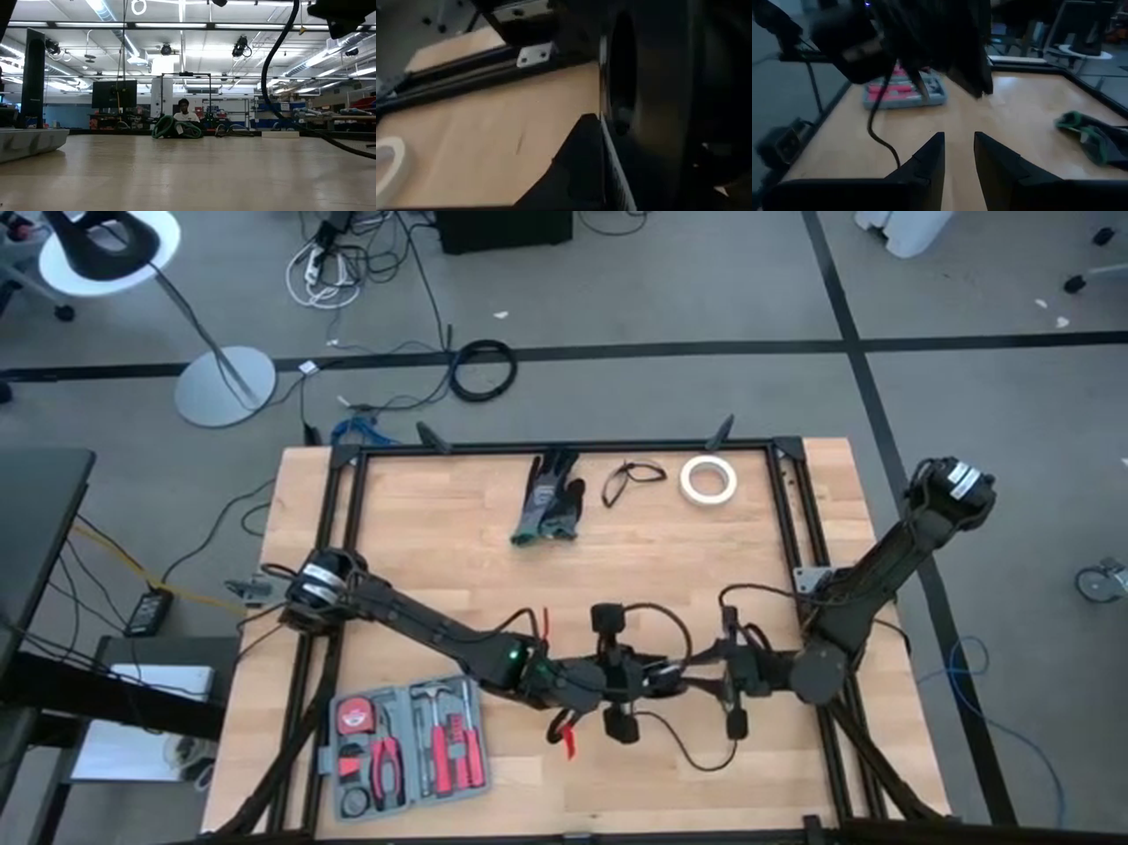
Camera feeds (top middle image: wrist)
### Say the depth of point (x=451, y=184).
About 436 mm.

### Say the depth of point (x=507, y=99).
About 504 mm.

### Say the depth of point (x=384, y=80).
About 2667 mm.

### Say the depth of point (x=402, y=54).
About 2842 mm.

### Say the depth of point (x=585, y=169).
About 73 mm.

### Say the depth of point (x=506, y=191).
About 391 mm.

